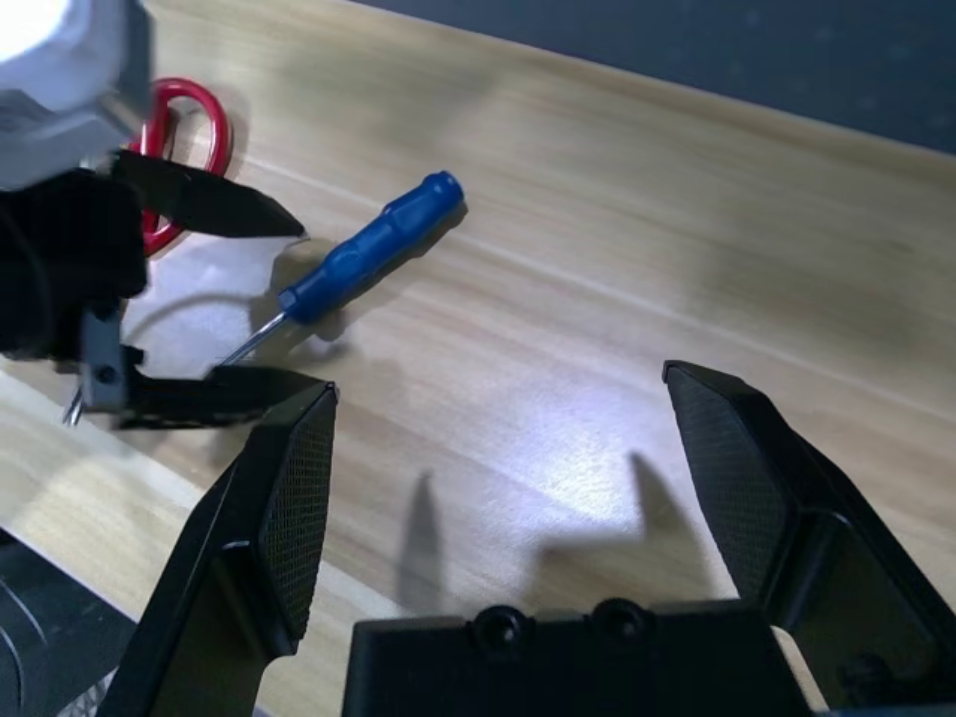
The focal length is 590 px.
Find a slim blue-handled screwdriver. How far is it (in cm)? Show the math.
Position in the image: (356, 253)
Endpoints: (327, 257), (354, 291)
Size in the image = sqrt((354 - 327)**2 + (291 - 257)**2) = 43 px
True size ~ 1.8 cm
Distance = focal length * true size / size in the image = 590 * 1.8 / 43 = 24.7 cm
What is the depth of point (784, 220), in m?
0.235
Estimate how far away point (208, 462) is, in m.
0.249
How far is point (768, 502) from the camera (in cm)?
8.5
